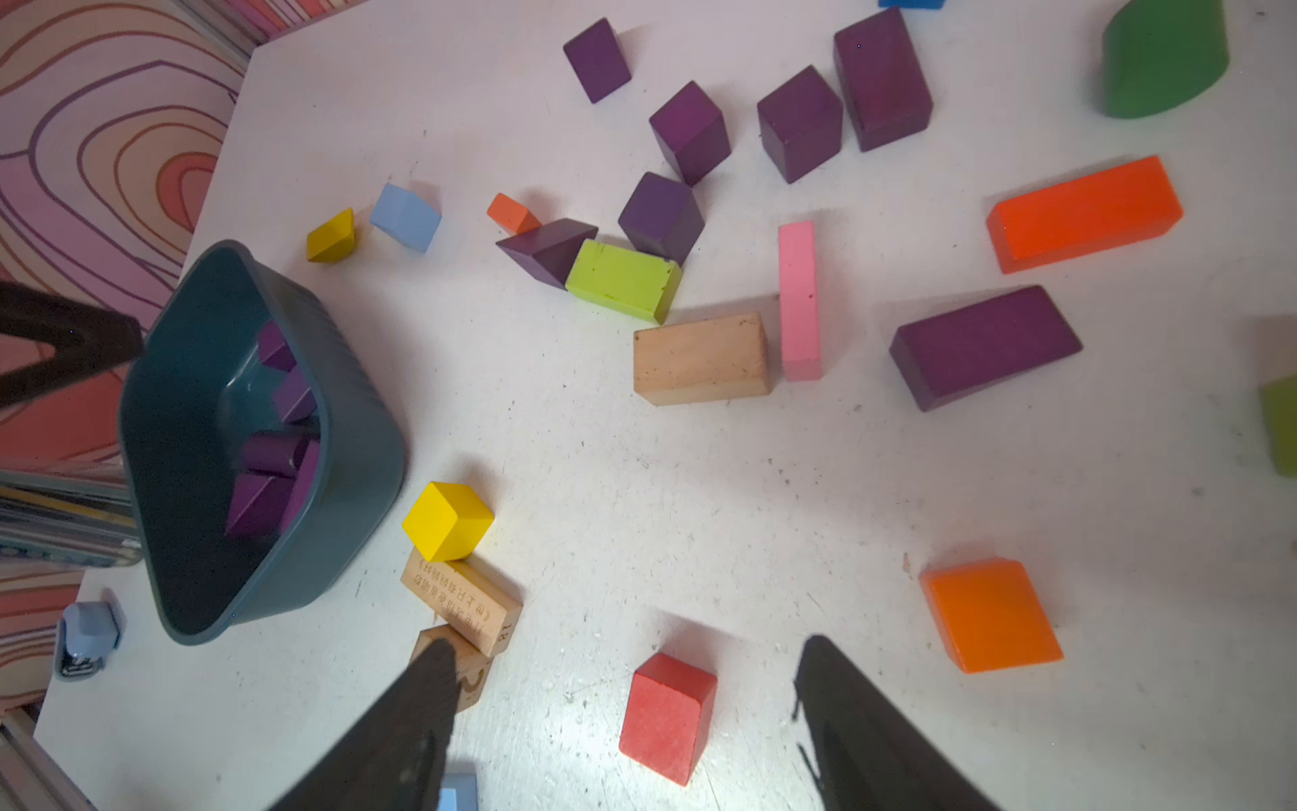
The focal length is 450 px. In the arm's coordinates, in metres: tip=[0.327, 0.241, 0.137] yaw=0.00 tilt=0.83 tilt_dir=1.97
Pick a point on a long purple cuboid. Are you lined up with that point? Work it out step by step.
Long purple cuboid: at (982, 344)
Spot straight below the gripper: (736, 603)
Gap right in the picture: about 0.103 m
Gap up in the picture: about 0.094 m
Picture right, in the arm's axes = (cos(yaw), sin(yaw)) = (cos(0.00), sin(0.00)) = (1.000, 0.000)
Picture up, in the arm's axes = (-sin(yaw), cos(yaw)) = (0.000, 1.000)
Move = gap right * picture right + gap up * picture up = 0.103 * (1.000, 0.000) + 0.094 * (0.000, 1.000) = (0.103, 0.094) m
Goal = tip + move = (0.327, 0.241) + (0.103, 0.094) = (0.430, 0.335) m
Length of the move = sqrt(0.103^2 + 0.094^2) = 0.139 m
Lined up (within 0.02 m)? 0.139 >= 0.02, so no
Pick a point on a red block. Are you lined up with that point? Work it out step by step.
Red block: at (667, 716)
Spot straight below the gripper: (736, 603)
Gap right in the picture: about -0.025 m
Gap up in the picture: about -0.038 m
Picture right, in the arm's axes = (cos(yaw), sin(yaw)) = (cos(0.00), sin(0.00)) = (1.000, 0.000)
Picture up, in the arm's axes = (-sin(yaw), cos(yaw)) = (0.000, 1.000)
Move = gap right * picture right + gap up * picture up = -0.025 * (1.000, 0.000) + (-0.038) * (0.000, 1.000) = (-0.025, -0.038) m
Goal = tip + move = (0.327, 0.241) + (-0.025, -0.038) = (0.302, 0.203) m
Length of the move = sqrt((-0.025)^2 + (-0.038)^2) = 0.045 m
Lined up (within 0.02 m)? 0.045 >= 0.02, so no
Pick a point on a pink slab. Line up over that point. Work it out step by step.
Pink slab: at (800, 301)
Spot straight below the gripper: (736, 603)
Gap right in the picture: about 0.040 m
Gap up in the picture: about 0.118 m
Picture right, in the arm's axes = (cos(yaw), sin(yaw)) = (cos(0.00), sin(0.00)) = (1.000, 0.000)
Picture up, in the arm's axes = (-sin(yaw), cos(yaw)) = (0.000, 1.000)
Move = gap right * picture right + gap up * picture up = 0.040 * (1.000, 0.000) + 0.118 * (0.000, 1.000) = (0.040, 0.118) m
Goal = tip + move = (0.327, 0.241) + (0.040, 0.118) = (0.367, 0.359) m
Length of the move = sqrt(0.040^2 + 0.118^2) = 0.125 m
Lined up before the move (within 0.02 m)? 0.125 >= 0.02, so no
